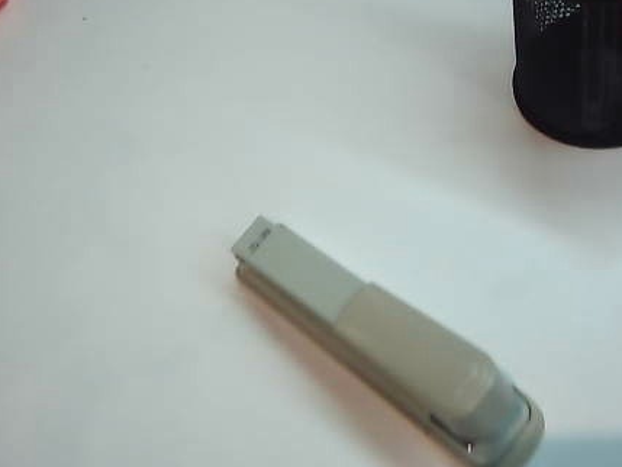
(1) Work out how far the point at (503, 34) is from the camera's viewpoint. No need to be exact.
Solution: Close to 358 mm.
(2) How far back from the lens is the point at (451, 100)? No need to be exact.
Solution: I'd say 350 mm.
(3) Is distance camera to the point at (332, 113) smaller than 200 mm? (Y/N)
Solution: N
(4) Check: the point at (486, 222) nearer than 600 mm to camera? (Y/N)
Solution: Y
